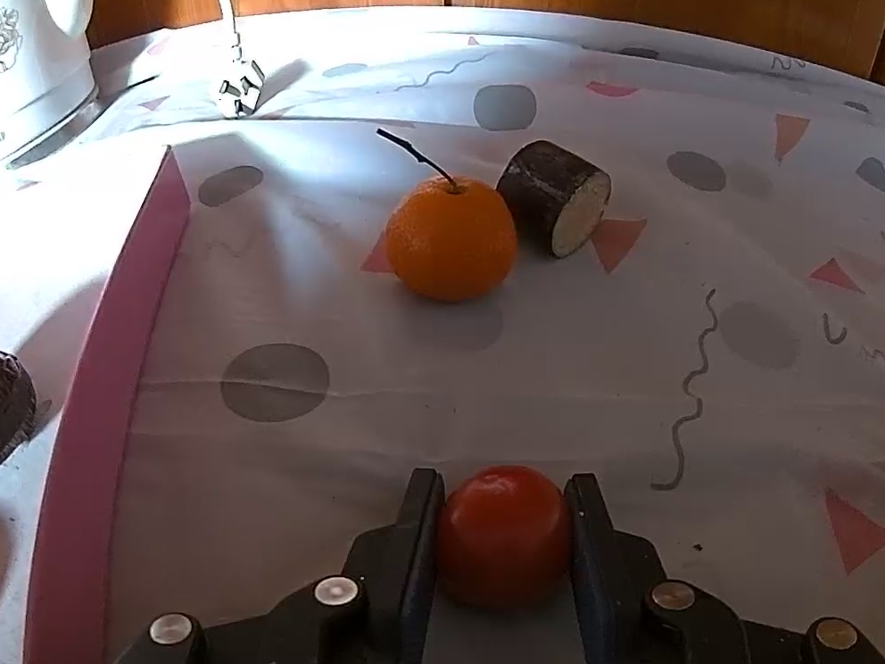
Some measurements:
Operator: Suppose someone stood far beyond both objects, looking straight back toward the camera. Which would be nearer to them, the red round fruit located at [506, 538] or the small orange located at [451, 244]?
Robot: the small orange
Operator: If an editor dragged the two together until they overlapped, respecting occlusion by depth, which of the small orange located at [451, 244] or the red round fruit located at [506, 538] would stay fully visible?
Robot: the red round fruit
